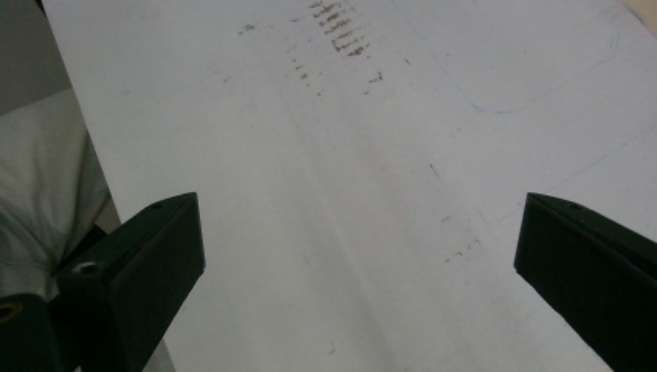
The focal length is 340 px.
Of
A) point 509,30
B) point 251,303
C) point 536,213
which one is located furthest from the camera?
point 509,30

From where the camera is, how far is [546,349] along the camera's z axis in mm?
234

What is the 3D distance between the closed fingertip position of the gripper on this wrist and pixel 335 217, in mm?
150

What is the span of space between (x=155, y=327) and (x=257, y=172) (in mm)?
205

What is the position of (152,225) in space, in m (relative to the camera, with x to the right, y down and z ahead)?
(-0.039, 0.009, 0.074)

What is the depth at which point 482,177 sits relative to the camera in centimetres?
27.3

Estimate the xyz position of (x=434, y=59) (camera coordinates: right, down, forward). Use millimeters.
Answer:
(97, -115, 307)

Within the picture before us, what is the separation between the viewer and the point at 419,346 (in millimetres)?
234

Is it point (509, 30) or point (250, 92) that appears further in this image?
point (509, 30)

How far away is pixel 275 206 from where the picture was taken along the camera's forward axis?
0.26 metres

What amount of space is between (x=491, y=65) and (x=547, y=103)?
0.191 feet

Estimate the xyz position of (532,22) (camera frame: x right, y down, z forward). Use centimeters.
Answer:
(19.7, -15.7, 32.2)

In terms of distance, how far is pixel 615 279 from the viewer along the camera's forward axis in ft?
0.21

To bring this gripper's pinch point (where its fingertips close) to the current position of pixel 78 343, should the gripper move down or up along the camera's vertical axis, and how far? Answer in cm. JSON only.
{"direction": "down", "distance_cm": 2.2}

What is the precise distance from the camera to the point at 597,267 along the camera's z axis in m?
0.07

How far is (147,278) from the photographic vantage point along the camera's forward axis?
68mm

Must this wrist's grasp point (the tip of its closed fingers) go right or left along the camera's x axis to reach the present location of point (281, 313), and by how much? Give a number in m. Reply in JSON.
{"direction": "left", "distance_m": 0.042}

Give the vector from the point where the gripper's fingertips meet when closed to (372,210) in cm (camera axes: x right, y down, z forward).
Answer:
(2.6, 1.2, 15.1)

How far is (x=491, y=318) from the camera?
0.24m

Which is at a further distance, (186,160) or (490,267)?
(186,160)

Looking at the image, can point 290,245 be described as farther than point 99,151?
No

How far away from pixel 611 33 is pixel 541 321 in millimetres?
282

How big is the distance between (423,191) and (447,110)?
78 millimetres

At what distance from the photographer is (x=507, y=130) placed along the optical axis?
0.29m

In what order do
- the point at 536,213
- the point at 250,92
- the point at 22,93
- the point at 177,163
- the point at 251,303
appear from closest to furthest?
the point at 536,213 < the point at 251,303 < the point at 177,163 < the point at 250,92 < the point at 22,93

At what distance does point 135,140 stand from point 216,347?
6.97 inches
